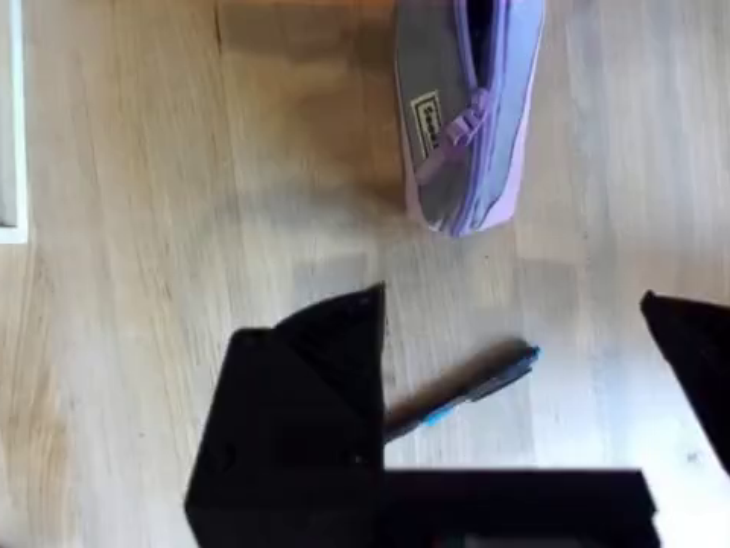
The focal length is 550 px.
(1) Does the point at 612,124 lie beyond 18 cm of the camera?
Solution: Yes
(2) Does the bag @ 461,113 lie beyond 10 cm of the camera?
Solution: Yes
(3) Does the point at 120,61 lie beyond 25 cm of the camera?
Solution: Yes
(4) Does the point at 514,254 lie beyond 53 cm of the camera?
Solution: No
(5) Does the point at 397,245 lie beyond 70 cm of the camera?
Solution: No
(6) Does the point at 720,244 lie beyond 80 cm of the camera?
Solution: No
